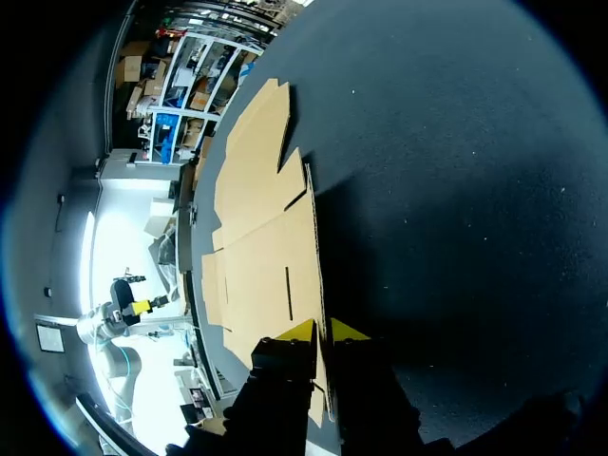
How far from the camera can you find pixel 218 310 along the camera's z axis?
1.101 feet

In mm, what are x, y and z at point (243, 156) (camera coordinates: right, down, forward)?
(-105, -122, 248)

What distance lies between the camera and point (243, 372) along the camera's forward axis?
272 mm

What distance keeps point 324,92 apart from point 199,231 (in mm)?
578

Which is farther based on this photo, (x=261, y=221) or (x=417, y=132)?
(x=261, y=221)

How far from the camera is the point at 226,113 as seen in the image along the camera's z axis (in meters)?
0.428

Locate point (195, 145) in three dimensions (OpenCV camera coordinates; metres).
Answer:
(-2.024, -1.594, 2.536)

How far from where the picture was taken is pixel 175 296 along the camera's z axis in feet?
7.708

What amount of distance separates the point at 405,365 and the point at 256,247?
17.2 cm

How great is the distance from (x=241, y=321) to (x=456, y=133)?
294 mm

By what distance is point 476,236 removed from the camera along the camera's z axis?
0.212 feet

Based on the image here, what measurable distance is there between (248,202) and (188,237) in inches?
77.05

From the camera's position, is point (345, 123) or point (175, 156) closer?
point (345, 123)

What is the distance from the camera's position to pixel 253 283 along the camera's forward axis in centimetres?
21.3

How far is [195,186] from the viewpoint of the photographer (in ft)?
6.088

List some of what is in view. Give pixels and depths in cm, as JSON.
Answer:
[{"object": "flat box", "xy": [256, 247], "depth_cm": 20.5}]

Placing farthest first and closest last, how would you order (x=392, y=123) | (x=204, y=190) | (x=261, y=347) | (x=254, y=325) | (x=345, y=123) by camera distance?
(x=204, y=190) → (x=254, y=325) → (x=345, y=123) → (x=392, y=123) → (x=261, y=347)

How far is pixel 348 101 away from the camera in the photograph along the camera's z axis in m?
0.118
